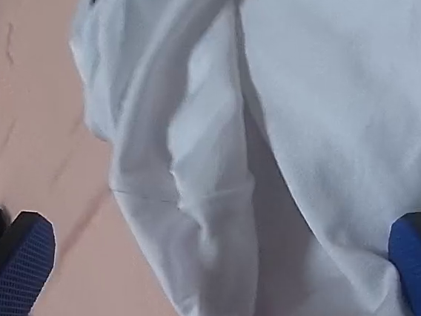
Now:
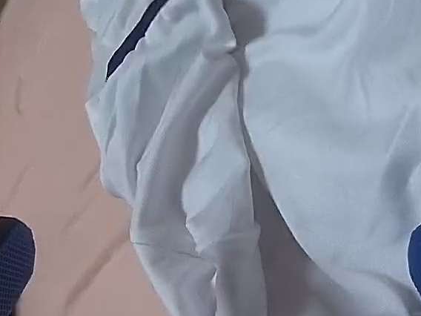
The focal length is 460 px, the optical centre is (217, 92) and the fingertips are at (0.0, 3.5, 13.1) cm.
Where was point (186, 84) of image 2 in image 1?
[174, 8]
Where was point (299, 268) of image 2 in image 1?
[295, 232]
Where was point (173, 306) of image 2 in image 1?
[157, 265]
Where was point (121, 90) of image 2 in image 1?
[104, 20]
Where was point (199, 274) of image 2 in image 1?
[185, 229]
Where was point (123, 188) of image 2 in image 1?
[108, 129]
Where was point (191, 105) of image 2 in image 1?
[180, 32]
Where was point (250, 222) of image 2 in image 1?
[242, 173]
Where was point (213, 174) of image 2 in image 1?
[201, 113]
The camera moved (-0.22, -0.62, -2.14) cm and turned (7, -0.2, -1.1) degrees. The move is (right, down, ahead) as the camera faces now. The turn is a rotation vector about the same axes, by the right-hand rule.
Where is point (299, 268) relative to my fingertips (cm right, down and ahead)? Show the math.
Match in image 1: (295, 232)
Lens distortion: too large to triangulate
Estimated depth ≈ 13.0 cm
Right of the camera ≈ 2.5 cm
Down from the camera ≈ 5.3 cm
Offset = (right, down, depth) − fingertips = (2.5, 5.3, 13.0) − (0.0, 3.5, 13.1) = (2.5, 1.8, -0.1) cm
Between the fingers? maybe
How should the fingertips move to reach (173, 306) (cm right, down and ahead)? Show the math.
Match in image 1: (157, 265)
Lens distortion: too large to triangulate
Estimated depth ≈ 14.9 cm
Right of the camera ≈ -1.6 cm
Down from the camera ≈ 7.5 cm
Offset = (right, down, depth) − fingertips = (-1.6, 7.5, 14.9) − (0.0, 3.5, 13.1) = (-1.6, 4.0, 1.8) cm
Between the fingers? no
